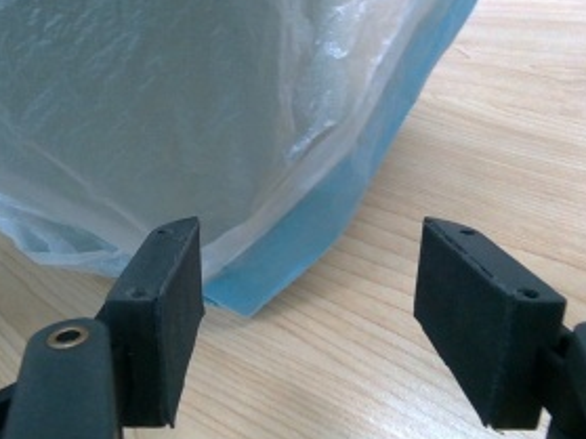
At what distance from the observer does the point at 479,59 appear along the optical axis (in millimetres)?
302

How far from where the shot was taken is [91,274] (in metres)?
0.219

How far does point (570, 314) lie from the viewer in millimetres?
167

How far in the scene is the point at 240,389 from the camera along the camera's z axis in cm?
16.6

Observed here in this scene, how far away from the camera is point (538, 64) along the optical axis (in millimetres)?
287

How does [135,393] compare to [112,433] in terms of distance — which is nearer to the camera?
[112,433]

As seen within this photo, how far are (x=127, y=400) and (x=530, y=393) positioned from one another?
0.217 feet

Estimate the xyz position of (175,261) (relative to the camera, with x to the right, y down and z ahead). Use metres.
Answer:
(-0.022, 0.008, 0.082)

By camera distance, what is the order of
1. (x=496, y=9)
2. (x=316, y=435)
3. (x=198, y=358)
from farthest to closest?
(x=496, y=9) → (x=198, y=358) → (x=316, y=435)

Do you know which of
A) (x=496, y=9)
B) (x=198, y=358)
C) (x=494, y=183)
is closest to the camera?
(x=198, y=358)

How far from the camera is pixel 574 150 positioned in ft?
0.743

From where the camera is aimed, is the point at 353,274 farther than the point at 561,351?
Yes

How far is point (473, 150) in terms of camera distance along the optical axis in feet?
0.785

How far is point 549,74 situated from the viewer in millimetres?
276

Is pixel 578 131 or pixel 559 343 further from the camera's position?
pixel 578 131

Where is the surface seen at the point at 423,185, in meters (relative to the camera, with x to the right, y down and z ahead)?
(0.063, -0.016, 0.227)

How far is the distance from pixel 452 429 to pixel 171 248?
112 mm

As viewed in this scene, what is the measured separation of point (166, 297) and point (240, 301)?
101 millimetres

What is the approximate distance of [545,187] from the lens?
21.3cm

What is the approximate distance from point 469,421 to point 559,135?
16.0 centimetres

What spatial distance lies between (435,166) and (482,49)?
127mm

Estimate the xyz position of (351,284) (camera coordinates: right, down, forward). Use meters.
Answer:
(0.024, 0.027, 0.191)
